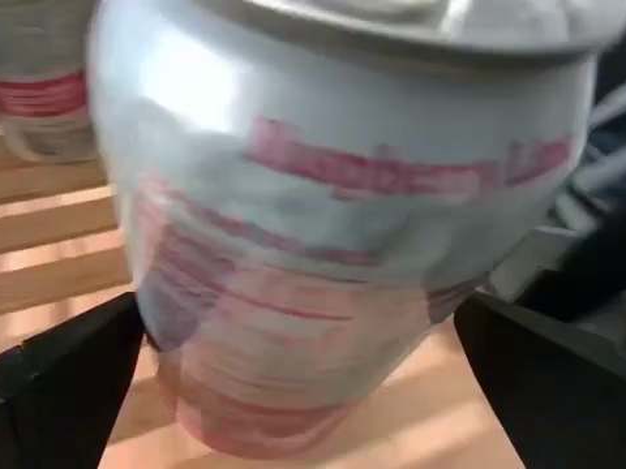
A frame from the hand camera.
1. Look at the can at x=16, y=39: is the tall silver-and-white canned beverage at x=343, y=136 to its left or its right in the photo?
Right.
2. So to get the tall silver-and-white canned beverage at x=343, y=136 to the can at x=16, y=39, are we moving it closer to the camera or farther from the camera?
Farther.
3. With respect to the tall silver-and-white canned beverage at x=343, y=136, does the can at x=16, y=39 appear down or up in the frame?
Up.
